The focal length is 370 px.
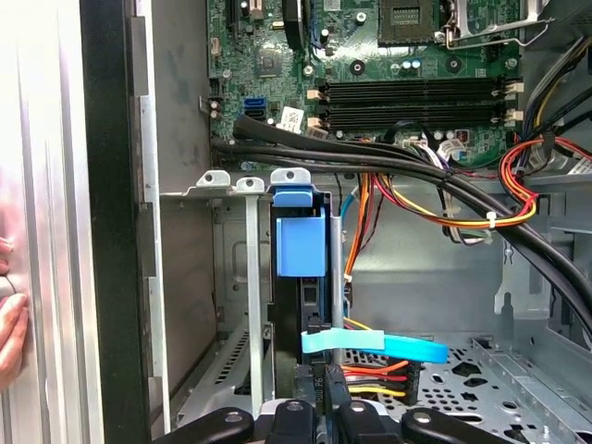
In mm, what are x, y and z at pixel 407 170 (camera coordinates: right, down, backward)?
(71, -35, -233)

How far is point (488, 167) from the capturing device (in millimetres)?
290

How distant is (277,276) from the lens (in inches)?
6.53

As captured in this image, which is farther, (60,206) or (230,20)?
(60,206)

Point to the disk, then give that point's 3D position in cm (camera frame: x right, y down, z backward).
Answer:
(298, 306), at (0.1, 3.7, -16.8)

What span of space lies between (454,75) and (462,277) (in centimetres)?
16.5

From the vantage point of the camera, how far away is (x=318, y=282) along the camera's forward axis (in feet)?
0.550

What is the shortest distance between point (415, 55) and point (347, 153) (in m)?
0.119

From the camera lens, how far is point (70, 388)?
13.58 inches

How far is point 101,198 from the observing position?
0.149 m

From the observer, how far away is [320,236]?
0.162 meters

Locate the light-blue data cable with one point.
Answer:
[375, 345]

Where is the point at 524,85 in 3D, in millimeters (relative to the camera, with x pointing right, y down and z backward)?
(183, -112, -289)

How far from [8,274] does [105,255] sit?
0.276 meters

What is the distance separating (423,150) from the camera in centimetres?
25.9

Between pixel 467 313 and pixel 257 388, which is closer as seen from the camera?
pixel 257 388

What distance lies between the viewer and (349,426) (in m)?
0.101

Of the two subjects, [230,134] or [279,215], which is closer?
[279,215]

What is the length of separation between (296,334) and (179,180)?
132 millimetres
